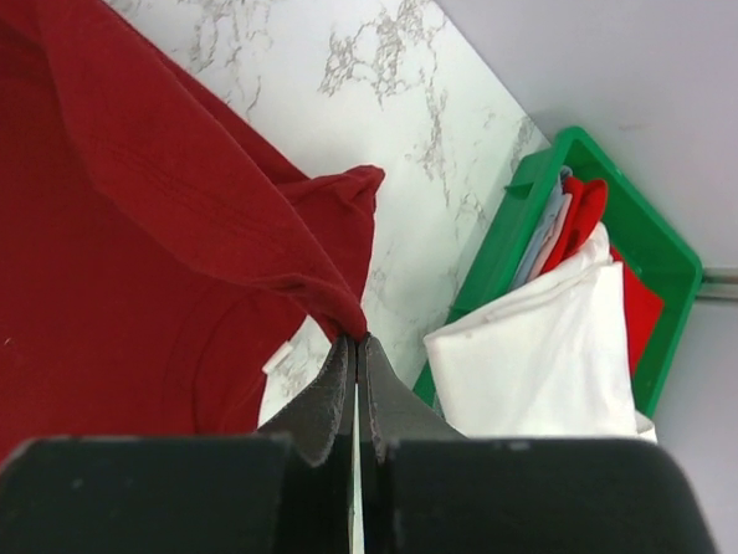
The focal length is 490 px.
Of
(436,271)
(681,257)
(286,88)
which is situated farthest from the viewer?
(681,257)

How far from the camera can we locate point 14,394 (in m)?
0.280

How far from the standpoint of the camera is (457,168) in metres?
0.432

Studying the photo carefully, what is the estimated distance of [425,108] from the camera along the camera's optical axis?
1.359 ft

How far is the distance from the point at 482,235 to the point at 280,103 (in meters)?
0.213

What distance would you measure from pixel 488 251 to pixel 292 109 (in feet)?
0.669

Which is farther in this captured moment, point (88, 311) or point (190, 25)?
point (190, 25)

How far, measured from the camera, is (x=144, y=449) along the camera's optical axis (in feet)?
0.111

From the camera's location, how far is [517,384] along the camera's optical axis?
357mm

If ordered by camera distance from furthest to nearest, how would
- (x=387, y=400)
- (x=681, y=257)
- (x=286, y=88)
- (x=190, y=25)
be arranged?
(x=681, y=257)
(x=286, y=88)
(x=190, y=25)
(x=387, y=400)

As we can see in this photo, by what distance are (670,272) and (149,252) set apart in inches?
20.08

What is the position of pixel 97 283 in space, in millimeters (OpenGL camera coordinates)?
(-169, -4, -298)

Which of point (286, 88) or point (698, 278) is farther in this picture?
point (698, 278)

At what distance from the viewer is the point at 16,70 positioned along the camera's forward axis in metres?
0.275

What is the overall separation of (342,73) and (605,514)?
15.28 inches

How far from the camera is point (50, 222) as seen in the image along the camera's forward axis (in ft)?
0.936

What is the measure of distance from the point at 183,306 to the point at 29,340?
8.9 cm

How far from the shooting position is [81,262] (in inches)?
11.56

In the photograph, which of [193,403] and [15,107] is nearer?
[15,107]

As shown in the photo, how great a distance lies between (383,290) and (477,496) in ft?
1.209

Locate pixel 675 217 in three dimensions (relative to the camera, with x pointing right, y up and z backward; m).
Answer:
(0.304, 0.059, -0.481)

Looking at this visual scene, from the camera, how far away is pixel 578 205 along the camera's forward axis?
0.405 m

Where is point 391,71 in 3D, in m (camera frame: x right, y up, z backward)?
(0.019, 0.168, -0.398)
